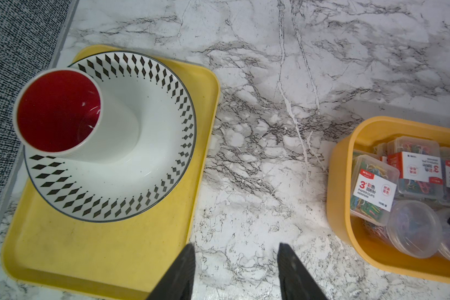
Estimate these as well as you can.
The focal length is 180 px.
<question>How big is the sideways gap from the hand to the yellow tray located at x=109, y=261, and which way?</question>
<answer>Roughly 15.9 cm to the left for the yellow tray located at x=109, y=261.</answer>
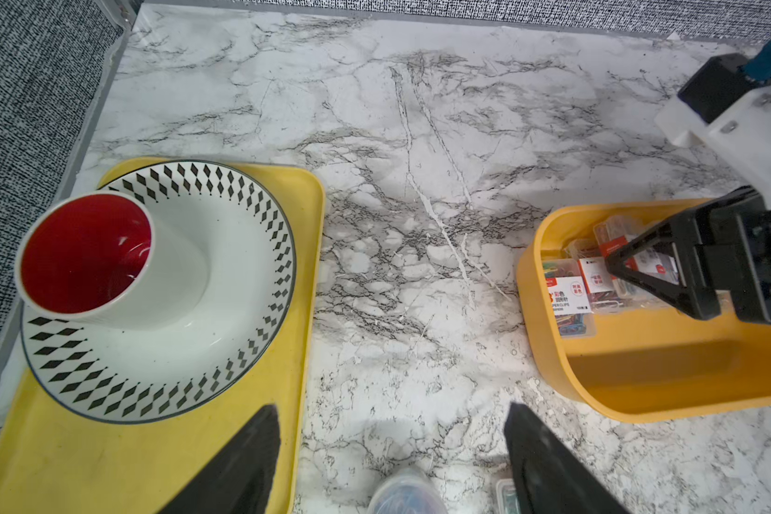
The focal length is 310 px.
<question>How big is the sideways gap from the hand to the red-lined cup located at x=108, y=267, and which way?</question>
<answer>Roughly 22.2 cm to the left for the red-lined cup located at x=108, y=267.</answer>
